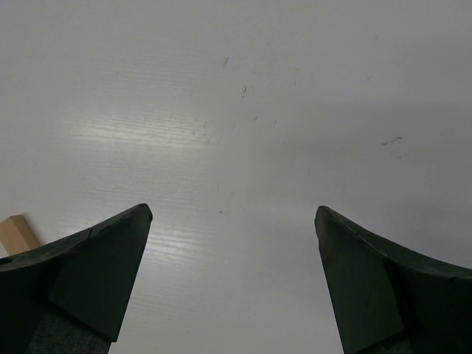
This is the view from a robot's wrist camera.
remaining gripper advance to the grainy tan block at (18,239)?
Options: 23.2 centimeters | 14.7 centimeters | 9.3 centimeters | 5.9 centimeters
5.9 centimeters
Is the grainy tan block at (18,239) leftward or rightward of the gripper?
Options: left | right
left
